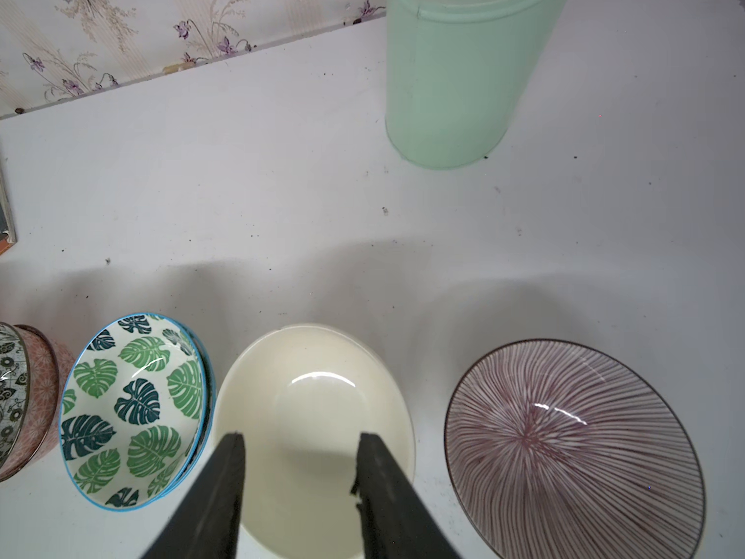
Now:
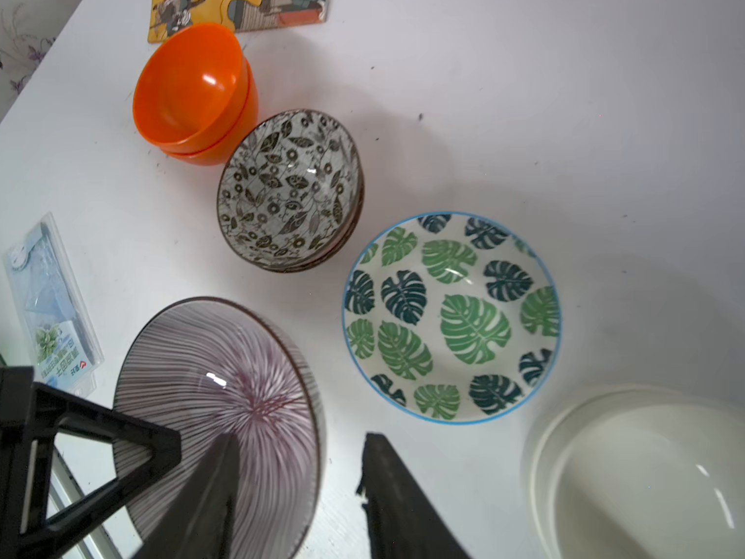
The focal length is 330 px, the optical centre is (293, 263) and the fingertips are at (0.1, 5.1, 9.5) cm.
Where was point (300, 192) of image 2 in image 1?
[25, 387]
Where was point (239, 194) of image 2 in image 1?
out of view
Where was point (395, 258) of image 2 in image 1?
[107, 383]
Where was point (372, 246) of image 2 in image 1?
[67, 393]
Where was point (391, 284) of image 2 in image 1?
[124, 402]
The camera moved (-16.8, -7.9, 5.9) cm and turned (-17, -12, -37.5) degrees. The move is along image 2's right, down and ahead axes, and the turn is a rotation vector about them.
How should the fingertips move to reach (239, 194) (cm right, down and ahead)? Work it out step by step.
Match in image 1: out of view, so can't triangulate
Depth ≈ 28.0 cm
Right of the camera ≈ -4.6 cm
Down from the camera ≈ -5.5 cm
From the fingertips = (right, down, depth) − fingertips = (-4.6, -5.5, 28.0) − (0.1, 5.1, 9.5) = (-4.7, -10.6, 18.5) cm
Between the fingers? no
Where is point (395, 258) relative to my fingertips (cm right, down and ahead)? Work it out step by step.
Match in image 1: (107, 383)
Lens distortion: small
Corrected for the turn = (107, 383) rotated by (17, 12, 37.5) degrees = (187, 179)
Parallax in x = 187 − 395 = -208 px
Pixels from centre = 187 − 293 = -106 px
Depth = (focal length × move right − pixels from centre × move ahead) ÷ parallax = (330 × (-16.8) − (-106) × 5.9) ÷ (-208) = (-5544 − (-625.4)) ÷ (-208) = -4918.6 ÷ (-208) = 23.6 cm
Right of the camera = (x − centre x) × depth ÷ focal length = (395 − 293) × 23.6 ÷ 330 = 7.3 cm
Down from the camera = (y − centre y) × depth ÷ focal length = (258 − 263) × 23.6 ÷ 330 = -0.4 cm
From the fingertips = (right, down, depth) − fingertips = (7.3, -0.4, 23.6) − (0.1, 5.1, 9.5) = (7.2, -5.5, 14.1) cm
Between the fingers? no
